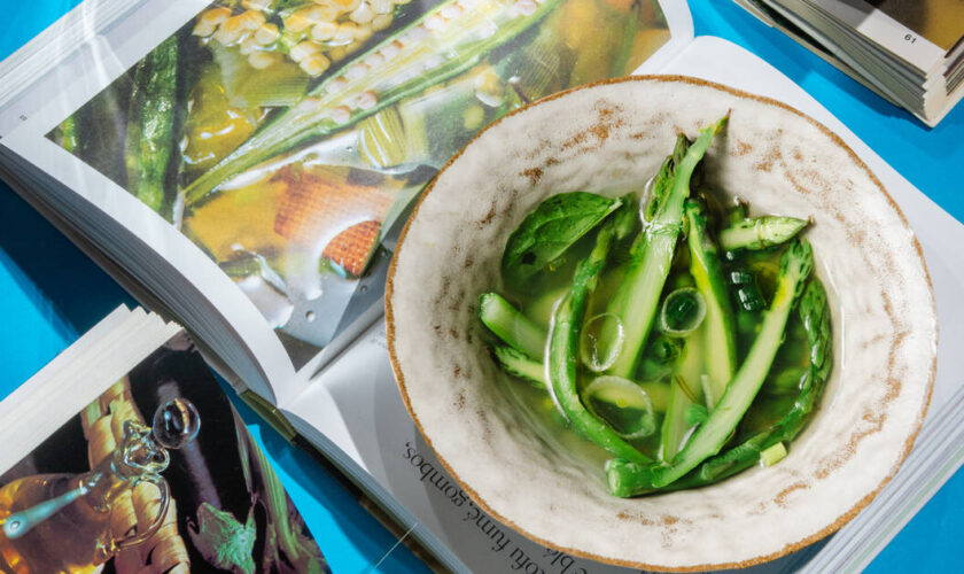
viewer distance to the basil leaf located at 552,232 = 43.3 cm
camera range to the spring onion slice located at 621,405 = 42.9 cm
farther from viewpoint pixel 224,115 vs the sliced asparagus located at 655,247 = Pixel 224,115
